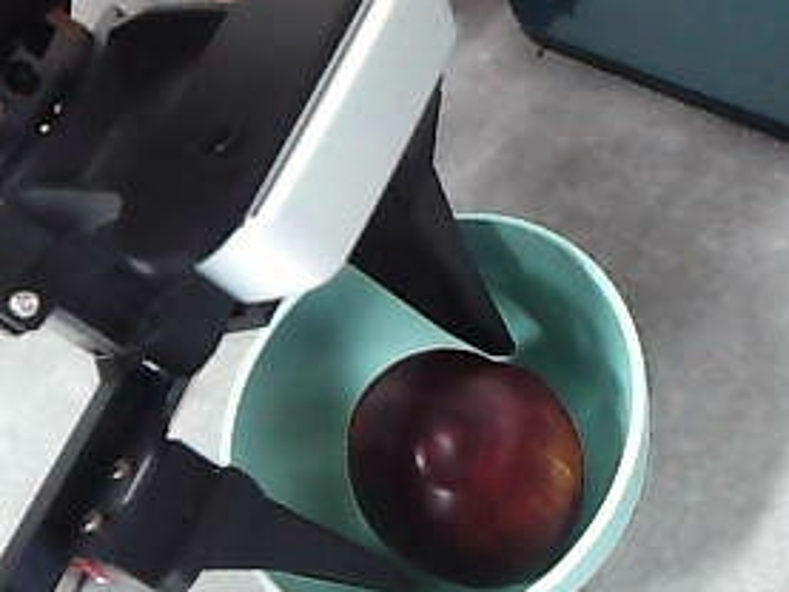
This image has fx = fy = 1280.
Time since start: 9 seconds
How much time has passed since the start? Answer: 9 seconds
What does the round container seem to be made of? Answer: Plastic or glazed ceramic
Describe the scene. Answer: A black and silver gripper reaches into a round teal container with a pale rim. Inside is a shiny, dark red fruit that looks like a plum. The container stands on a mottled grey surface, and part of a dark blue-green object shows in the top right corner.
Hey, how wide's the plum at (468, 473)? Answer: roughly 6.0 cm
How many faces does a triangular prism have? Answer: Five
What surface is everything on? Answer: A mottled grey surface
